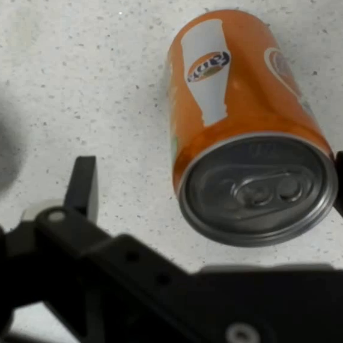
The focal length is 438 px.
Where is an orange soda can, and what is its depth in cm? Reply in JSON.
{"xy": [235, 84], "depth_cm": 15.8}
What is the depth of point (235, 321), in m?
0.071
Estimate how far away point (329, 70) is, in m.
0.237
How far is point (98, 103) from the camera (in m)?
0.256
